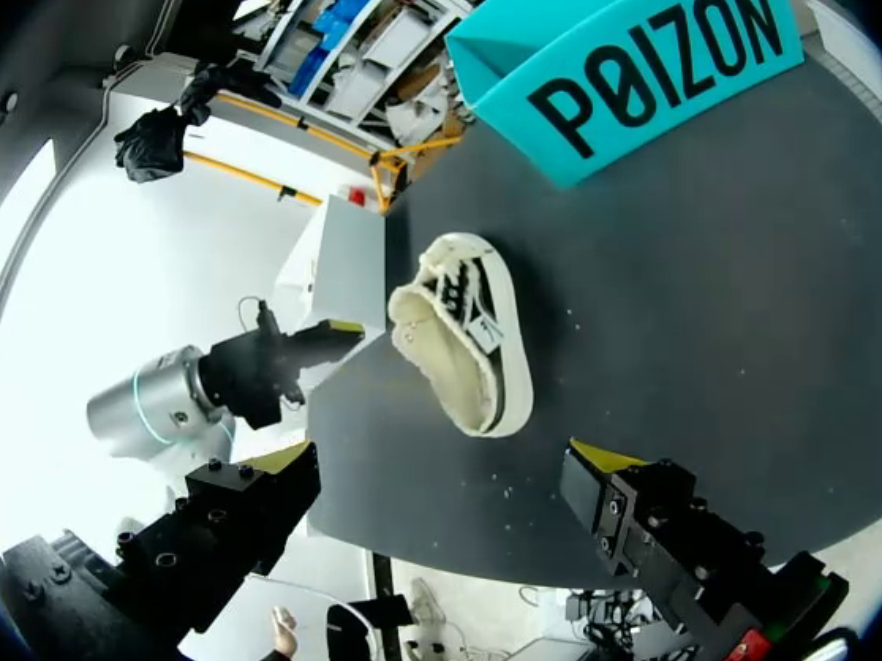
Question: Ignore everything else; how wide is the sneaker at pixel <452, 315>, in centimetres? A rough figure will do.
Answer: 13 cm

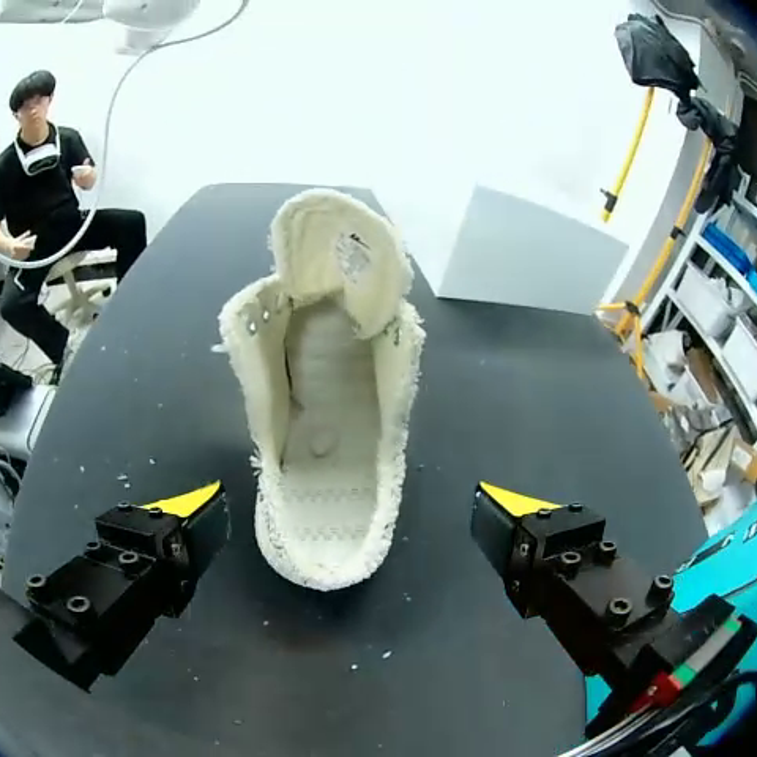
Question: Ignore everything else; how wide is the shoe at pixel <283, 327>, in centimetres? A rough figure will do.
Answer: 8 cm

